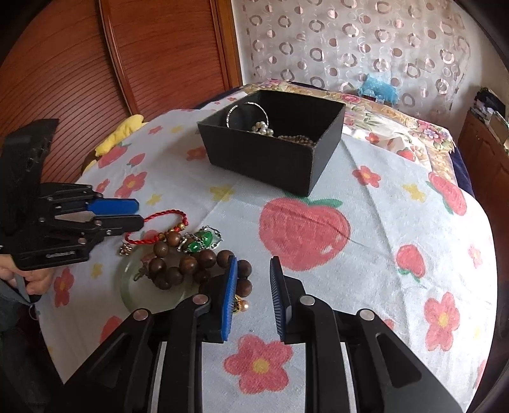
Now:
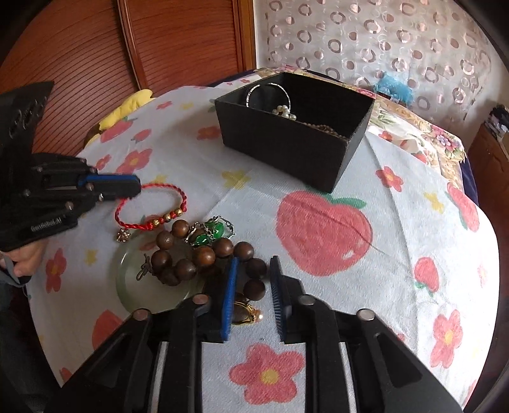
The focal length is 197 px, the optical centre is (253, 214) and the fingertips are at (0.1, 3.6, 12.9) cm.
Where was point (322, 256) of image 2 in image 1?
[302, 253]
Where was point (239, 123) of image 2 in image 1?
[221, 143]
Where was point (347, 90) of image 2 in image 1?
[320, 99]
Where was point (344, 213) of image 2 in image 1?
[321, 213]
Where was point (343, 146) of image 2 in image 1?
[311, 154]
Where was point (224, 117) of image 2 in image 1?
[207, 138]
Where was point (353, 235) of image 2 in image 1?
[331, 232]
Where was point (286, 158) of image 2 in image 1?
[264, 170]
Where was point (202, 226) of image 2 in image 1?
[191, 236]
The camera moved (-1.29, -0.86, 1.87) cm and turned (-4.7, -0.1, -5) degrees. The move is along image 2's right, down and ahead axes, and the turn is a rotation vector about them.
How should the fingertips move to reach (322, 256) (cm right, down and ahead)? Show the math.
In image 1: (302, 253)
Lens distortion: too large to triangulate
Depth by eye: about 13.0 cm
Right of the camera: about 4.9 cm
Down from the camera: about 3.0 cm
From the fingertips = (right, down, depth) - fingertips = (4.9, 3.0, 13.0) - (0.1, 3.6, 12.9) = (4.8, -0.6, 0.1) cm
Would the fingertips close on that exact spot? maybe
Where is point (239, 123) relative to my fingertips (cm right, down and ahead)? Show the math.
In image 1: (221, 143)
Lens distortion: small
With the camera's turn undone = (221, 143) rotated by (4.7, 0.1, 5) degrees = (227, 122)
Shift in x = 227 - 239 = -12 px
Pixels from centre = 227 - 253 = -26 px
Depth = (focal length * move right - pixels from centre * move ahead) / shift = (197 * (-1.29) - (-26) * 1.87) / (-12) = (-254.13 - (-48.62)) / (-12) = -205.51 / (-12) = 17.1 cm
Right of the camera: about -1.3 cm
Down from the camera: about -8.6 cm
From the fingertips = (right, down, depth) - fingertips = (-1.3, -8.6, 17.1) - (0.1, 3.6, 12.9) = (-1.4, -12.2, 4.2) cm
Would the fingertips close on that exact spot? no
